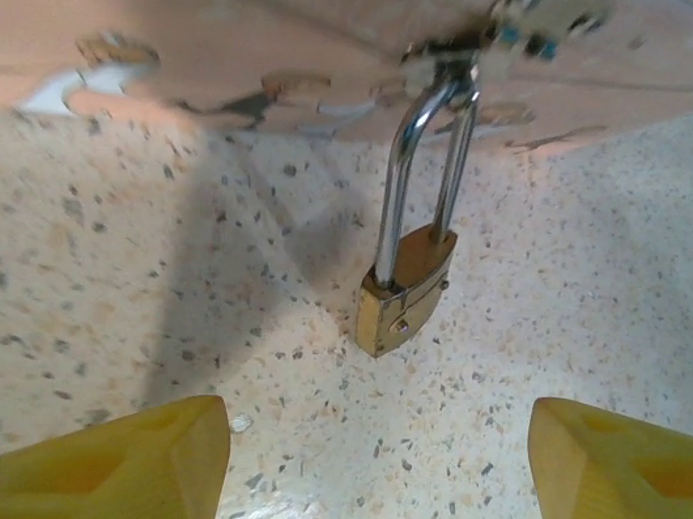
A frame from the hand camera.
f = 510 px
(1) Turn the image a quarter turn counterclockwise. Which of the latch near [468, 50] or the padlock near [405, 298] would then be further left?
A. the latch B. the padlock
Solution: A. the latch
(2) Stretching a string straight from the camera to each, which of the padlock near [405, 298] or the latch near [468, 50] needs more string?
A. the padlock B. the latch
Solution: A. the padlock
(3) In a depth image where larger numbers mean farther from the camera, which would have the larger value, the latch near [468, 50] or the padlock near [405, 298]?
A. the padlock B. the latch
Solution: A. the padlock
